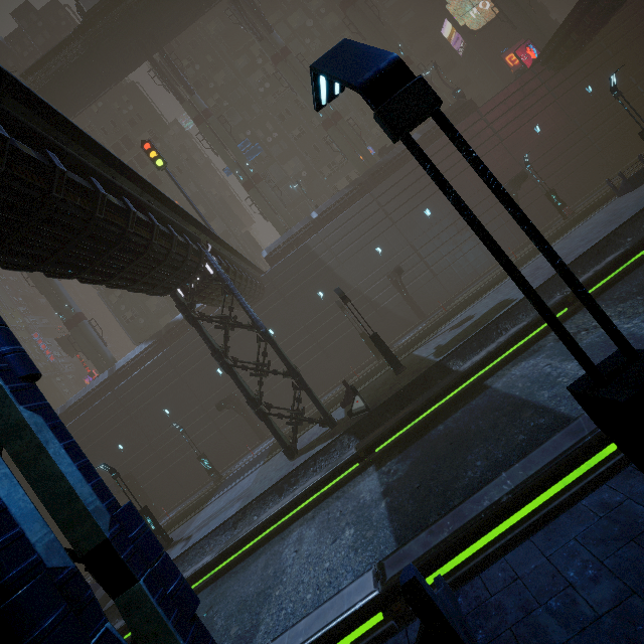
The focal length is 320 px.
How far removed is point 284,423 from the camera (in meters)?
28.8

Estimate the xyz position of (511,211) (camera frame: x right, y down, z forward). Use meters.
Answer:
(1.25, -0.73, 2.13)

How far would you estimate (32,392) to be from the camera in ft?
11.0

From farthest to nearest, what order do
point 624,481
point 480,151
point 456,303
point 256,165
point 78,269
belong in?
point 256,165 → point 480,151 → point 456,303 → point 78,269 → point 624,481

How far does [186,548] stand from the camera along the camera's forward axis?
578 inches

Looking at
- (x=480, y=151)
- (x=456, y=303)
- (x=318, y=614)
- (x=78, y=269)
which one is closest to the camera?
(x=318, y=614)

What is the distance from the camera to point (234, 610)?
977 cm

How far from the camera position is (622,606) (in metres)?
3.14

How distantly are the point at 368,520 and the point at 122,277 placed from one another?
11881 mm

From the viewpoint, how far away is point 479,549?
5797 millimetres

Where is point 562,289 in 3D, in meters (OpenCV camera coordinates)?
(10.26, -1.39, 13.70)

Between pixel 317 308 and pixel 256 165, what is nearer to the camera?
pixel 317 308

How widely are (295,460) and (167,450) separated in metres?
19.7

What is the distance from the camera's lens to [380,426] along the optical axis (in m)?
13.0

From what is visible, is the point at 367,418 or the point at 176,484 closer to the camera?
the point at 367,418

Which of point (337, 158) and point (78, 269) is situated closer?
point (78, 269)

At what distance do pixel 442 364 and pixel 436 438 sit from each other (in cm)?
421

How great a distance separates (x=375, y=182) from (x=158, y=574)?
31.4 metres

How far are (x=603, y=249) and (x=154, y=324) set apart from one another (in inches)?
1696

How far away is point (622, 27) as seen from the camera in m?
28.5

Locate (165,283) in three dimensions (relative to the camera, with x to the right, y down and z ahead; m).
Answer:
(-7.05, -1.75, 14.52)

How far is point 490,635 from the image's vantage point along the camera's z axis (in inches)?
144

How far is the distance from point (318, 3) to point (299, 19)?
3.19 m
